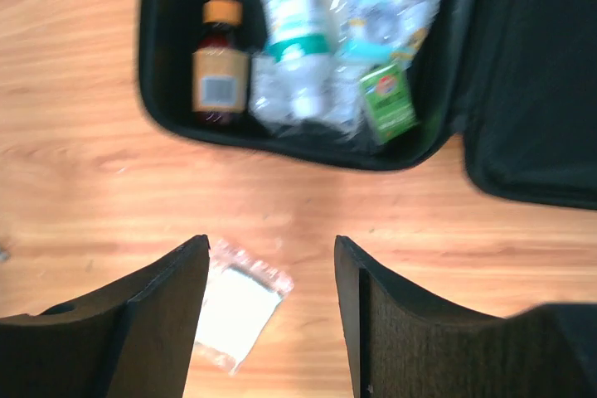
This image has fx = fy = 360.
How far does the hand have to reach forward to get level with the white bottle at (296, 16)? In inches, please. 7.3 in
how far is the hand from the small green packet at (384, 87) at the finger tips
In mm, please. 185 mm
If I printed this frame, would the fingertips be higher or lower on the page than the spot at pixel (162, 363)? higher
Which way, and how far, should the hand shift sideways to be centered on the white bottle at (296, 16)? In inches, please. 0.6 in right
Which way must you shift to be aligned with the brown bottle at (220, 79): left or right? left
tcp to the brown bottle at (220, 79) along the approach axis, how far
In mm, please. 177 mm
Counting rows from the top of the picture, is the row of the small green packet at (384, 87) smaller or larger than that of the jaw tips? smaller
